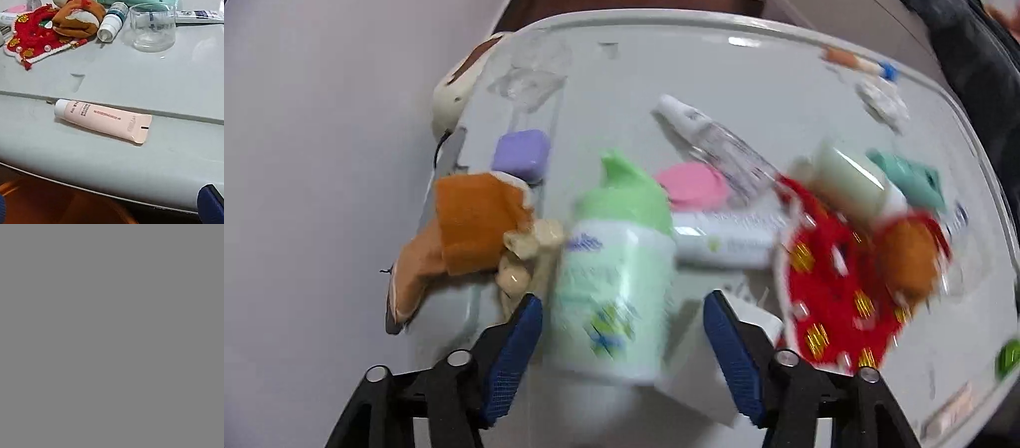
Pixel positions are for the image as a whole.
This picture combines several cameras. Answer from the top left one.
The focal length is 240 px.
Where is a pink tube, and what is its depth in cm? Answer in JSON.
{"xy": [103, 119], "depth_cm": 18.9}
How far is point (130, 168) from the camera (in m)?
0.17
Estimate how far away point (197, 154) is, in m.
0.17
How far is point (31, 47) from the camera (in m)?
0.27
